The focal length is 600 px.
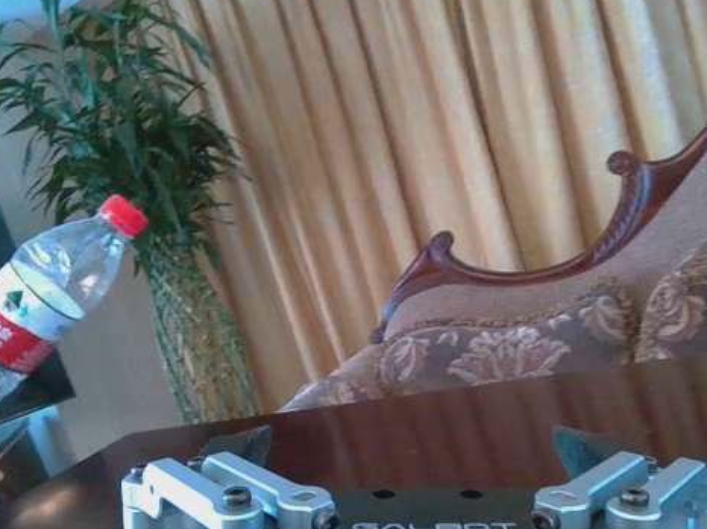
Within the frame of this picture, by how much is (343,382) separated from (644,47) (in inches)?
56.45

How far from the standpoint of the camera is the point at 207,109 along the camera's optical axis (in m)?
2.801

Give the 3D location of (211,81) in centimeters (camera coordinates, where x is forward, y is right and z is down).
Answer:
(275.7, -63.4, -82.3)

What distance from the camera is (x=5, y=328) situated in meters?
0.428

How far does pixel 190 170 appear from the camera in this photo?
7.353ft

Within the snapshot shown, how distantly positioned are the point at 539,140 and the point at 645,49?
1.447 ft

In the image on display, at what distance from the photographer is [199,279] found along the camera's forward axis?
2267 millimetres

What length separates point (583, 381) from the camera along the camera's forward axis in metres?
0.520

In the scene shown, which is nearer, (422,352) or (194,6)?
(422,352)

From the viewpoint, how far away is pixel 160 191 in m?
2.039

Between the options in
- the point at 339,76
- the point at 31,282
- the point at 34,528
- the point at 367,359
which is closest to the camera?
the point at 31,282

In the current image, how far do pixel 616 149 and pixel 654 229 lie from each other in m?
0.569

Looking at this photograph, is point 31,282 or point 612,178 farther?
point 612,178

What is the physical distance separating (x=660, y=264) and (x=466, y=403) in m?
1.151

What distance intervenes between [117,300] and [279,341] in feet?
2.619

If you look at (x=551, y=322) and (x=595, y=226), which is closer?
(x=551, y=322)

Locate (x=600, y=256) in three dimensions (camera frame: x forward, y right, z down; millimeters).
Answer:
(1626, 689, -21)

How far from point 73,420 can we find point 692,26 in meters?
2.835

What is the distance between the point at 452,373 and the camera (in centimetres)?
156.5

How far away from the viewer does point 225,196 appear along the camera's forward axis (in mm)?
2850

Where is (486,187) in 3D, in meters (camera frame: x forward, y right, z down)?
(2.242, 0.503, -0.290)

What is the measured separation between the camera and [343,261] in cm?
266.8

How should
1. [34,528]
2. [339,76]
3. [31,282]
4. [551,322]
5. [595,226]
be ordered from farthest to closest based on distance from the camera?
1. [339,76]
2. [595,226]
3. [551,322]
4. [34,528]
5. [31,282]
